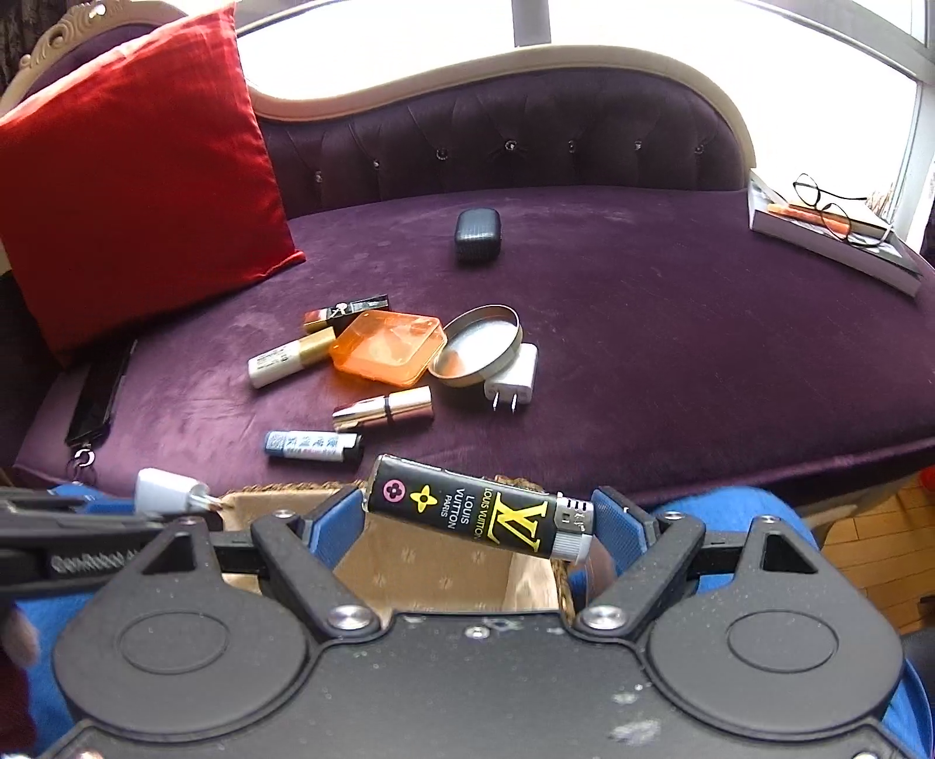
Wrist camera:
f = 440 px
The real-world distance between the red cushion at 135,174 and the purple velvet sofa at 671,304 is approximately 57.5 centimetres.
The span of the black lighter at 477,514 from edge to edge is 1.9 centimetres.
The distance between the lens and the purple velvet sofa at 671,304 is 35.3 centimetres.
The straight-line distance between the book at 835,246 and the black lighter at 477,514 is 53.3 centimetres.
